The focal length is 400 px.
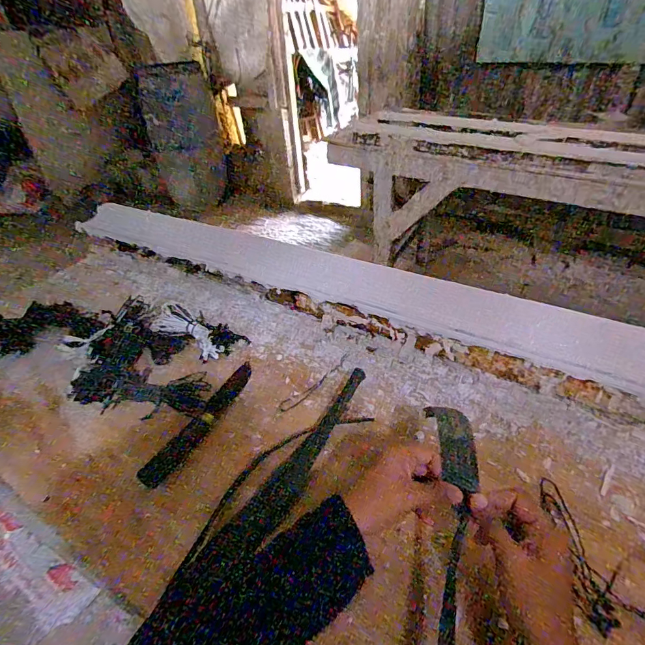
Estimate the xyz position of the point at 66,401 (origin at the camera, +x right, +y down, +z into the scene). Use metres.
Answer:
(-0.361, 0.112, 0.558)

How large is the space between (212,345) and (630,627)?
1.822ft

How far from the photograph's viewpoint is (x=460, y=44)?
1.908 meters

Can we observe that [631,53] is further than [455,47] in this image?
No

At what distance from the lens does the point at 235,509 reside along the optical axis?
0.425m

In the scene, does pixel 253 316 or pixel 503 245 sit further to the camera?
pixel 503 245

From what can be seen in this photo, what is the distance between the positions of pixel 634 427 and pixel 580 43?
1909 mm

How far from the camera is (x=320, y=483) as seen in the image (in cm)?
44.7

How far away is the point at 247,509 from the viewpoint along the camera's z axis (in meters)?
0.424

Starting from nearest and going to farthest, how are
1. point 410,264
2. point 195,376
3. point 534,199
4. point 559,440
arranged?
point 559,440 → point 195,376 → point 534,199 → point 410,264

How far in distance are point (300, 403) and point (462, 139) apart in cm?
111.2

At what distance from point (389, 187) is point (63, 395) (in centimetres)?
123.6

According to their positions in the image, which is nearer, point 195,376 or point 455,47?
point 195,376

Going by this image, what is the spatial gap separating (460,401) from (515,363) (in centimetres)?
8.9

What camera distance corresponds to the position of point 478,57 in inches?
74.47

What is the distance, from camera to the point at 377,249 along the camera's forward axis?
5.242 feet

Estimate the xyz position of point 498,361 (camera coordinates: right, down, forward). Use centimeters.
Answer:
(24.2, 5.4, 54.5)

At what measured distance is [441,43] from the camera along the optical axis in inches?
76.55

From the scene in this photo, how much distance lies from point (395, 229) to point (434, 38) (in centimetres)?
115.0

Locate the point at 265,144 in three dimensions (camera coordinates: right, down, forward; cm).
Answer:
(-39.1, -121.7, 271.0)

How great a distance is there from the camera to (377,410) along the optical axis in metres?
0.532

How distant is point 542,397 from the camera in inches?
20.81

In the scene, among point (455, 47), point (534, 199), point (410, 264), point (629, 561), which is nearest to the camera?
point (629, 561)
